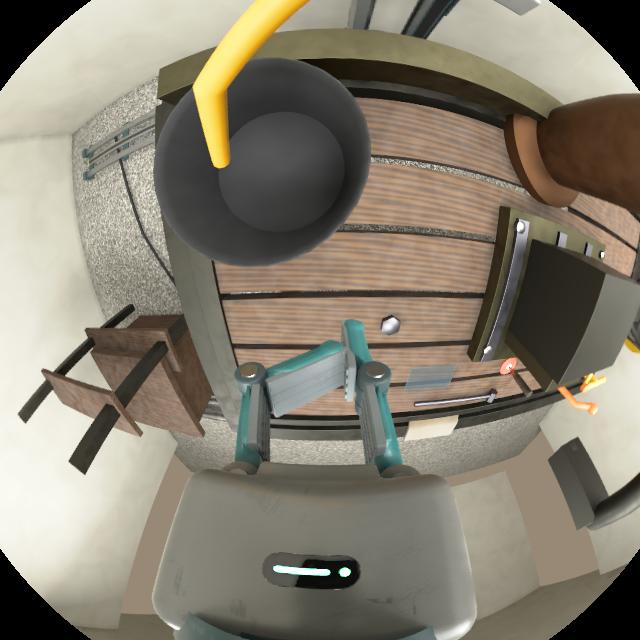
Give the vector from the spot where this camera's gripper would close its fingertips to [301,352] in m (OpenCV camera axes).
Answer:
(-0.052, 0.069, 0.491)

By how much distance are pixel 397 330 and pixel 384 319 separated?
0.043 m

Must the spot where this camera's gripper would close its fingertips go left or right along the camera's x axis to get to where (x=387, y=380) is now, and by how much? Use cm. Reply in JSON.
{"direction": "right", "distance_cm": 2.5}

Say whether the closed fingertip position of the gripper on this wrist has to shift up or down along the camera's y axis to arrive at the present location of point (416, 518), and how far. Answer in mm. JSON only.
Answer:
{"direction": "down", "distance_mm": 26}

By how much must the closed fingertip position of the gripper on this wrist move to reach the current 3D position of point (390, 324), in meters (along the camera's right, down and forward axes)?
(0.165, -0.007, 0.414)

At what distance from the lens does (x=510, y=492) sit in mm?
2791

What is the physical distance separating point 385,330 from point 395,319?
3.6cm

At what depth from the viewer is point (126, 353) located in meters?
1.052

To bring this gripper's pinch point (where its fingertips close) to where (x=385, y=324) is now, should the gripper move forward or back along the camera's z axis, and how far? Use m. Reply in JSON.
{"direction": "forward", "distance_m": 0.417}

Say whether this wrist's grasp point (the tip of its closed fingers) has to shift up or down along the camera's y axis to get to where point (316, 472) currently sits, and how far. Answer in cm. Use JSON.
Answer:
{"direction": "down", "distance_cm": 2.2}

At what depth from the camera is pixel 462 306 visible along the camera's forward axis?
1.775 feet

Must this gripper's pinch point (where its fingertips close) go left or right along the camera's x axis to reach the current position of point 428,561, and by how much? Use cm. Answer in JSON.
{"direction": "right", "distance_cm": 1.9}

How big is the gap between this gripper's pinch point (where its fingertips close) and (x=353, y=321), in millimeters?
24

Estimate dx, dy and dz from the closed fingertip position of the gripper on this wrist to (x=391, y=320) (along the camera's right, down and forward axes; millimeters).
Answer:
(167, -16, 412)

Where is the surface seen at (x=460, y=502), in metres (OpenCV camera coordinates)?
(2.672, 3.470, 2.991)

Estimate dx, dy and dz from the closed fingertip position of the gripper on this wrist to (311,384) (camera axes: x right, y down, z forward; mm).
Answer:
(-7, 14, -24)

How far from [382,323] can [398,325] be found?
4.0 centimetres

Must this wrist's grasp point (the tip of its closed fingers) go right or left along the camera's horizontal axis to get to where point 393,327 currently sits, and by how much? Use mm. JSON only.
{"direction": "right", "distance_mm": 174}

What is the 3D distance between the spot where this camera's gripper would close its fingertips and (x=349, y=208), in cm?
20.6

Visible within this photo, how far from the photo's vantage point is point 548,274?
0.351 metres
